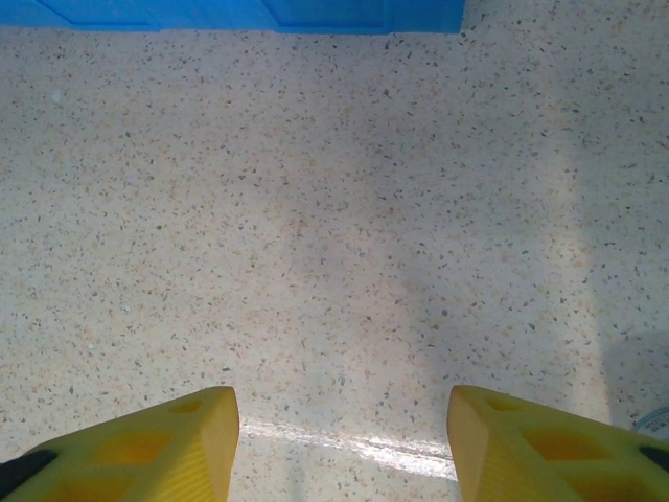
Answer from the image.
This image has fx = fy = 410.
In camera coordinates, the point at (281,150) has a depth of 10.8 inches.
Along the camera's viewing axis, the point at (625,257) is 9.1 inches out.
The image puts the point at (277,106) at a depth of 10.9 inches.
